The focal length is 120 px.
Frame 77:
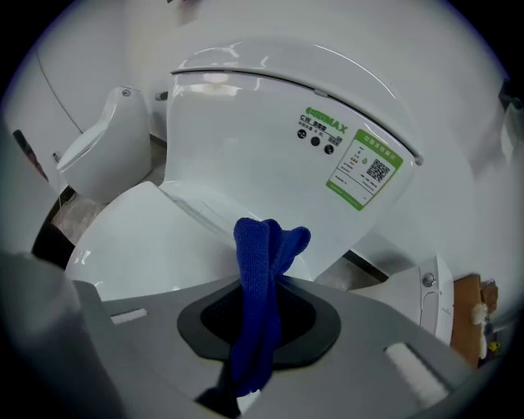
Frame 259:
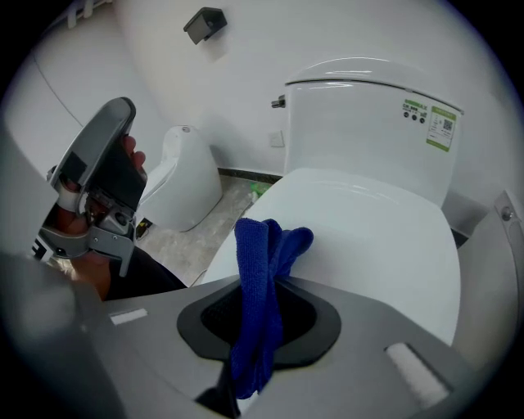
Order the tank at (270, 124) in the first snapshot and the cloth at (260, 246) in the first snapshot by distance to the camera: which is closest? the cloth
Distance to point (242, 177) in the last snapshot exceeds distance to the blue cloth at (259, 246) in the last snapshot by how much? 99.3 cm
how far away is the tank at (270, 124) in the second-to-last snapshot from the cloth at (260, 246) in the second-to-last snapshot 12.4 cm
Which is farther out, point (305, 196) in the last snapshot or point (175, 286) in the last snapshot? point (175, 286) in the last snapshot
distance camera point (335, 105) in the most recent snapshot 16.9 cm
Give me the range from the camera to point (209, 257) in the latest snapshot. 70.6 cm
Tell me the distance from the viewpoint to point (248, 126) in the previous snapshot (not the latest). 12.7 cm
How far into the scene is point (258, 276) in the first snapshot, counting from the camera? 8.0 cm
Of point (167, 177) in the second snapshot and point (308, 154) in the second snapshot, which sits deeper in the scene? point (167, 177) in the second snapshot
